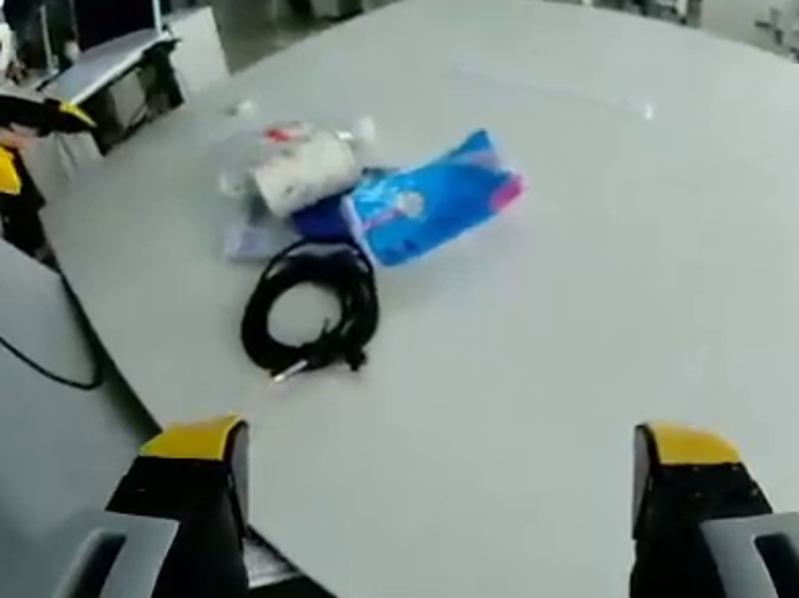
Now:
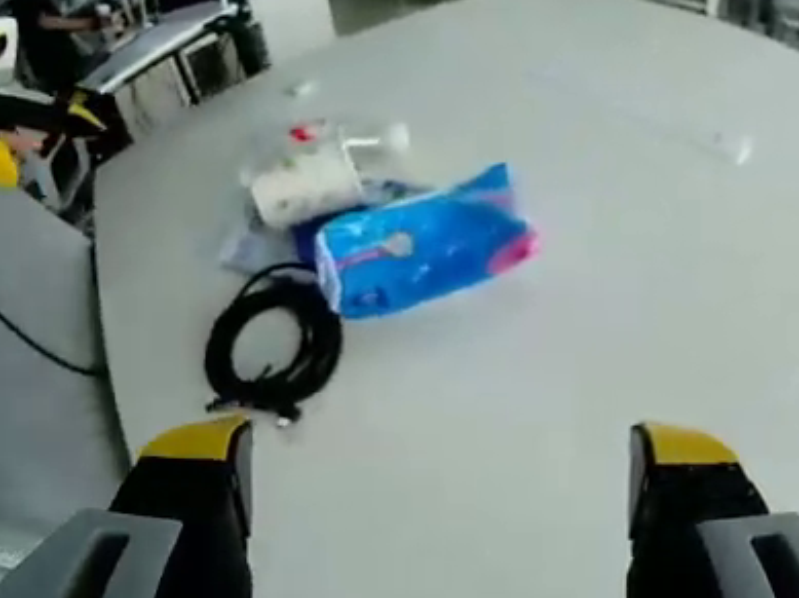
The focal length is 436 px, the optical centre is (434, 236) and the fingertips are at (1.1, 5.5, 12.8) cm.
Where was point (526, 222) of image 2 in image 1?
[511, 172]
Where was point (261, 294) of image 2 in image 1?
[283, 274]
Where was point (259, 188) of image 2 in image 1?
[263, 178]
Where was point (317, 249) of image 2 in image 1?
[345, 215]
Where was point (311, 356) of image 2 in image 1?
[356, 310]
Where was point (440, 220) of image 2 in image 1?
[442, 180]
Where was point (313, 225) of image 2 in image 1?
[318, 206]
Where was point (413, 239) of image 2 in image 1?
[424, 197]
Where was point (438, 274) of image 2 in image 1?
[450, 221]
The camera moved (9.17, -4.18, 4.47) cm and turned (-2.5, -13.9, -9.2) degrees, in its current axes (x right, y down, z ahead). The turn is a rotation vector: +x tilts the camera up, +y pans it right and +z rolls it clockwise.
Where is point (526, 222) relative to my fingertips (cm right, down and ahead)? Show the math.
In image 1: (511, 172)
Lens distortion: small
With the camera's turn undone = (511, 172) rotated by (2.5, 13.9, 9.2) degrees = (640, 170)
Parallax in x = 640 - 526 = 114 px
Pixels from centre = 640 - 434 = 206 px
Depth = (focal length × move right - pixels from centre × move ahead) / parallax = (436 × 9.17 - 206 × 4.47) / 114 = (3998.12 - 920.82) / 114 = 3077.3 / 114 = 27.0 cm
Right of the camera = (x - centre x) × depth / focal length = (526 - 434) × 27.0 / 436 = 5.7 cm
Down from the camera = (y - centre y) × depth / focal length = (222 - 236) × 27.0 / 436 = -0.9 cm
Offset = (right, down, depth) - fingertips = (5.7, -0.9, 27.0) - (1.1, 5.5, 12.8) = (4.6, -6.4, 14.2) cm
Would closing now pinch that exact spot? no
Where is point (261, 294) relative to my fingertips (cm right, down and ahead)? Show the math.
In image 1: (283, 274)
Lens distortion: small
With the camera's turn undone = (283, 274) rotated by (2.5, 13.9, 9.2) degrees = (392, 238)
Parallax in x = 392 - 261 = 131 px
Pixels from centre = 392 - 434 = -42 px
Depth = (focal length × move right - pixels from centre × move ahead) / parallax = (436 × 9.17 - (-42) × 4.47) / 131 = (3998.12 - (-187.74)) / 131 = 4185.86 / 131 = 32.0 cm
Right of the camera ≈ -13.5 cm
Down from the camera ≈ 4.6 cm
Offset = (right, down, depth) - fingertips = (-13.5, 4.6, 32.0) - (1.1, 5.5, 12.8) = (-14.6, -0.9, 19.2) cm
Would closing now pinch that exact spot? no
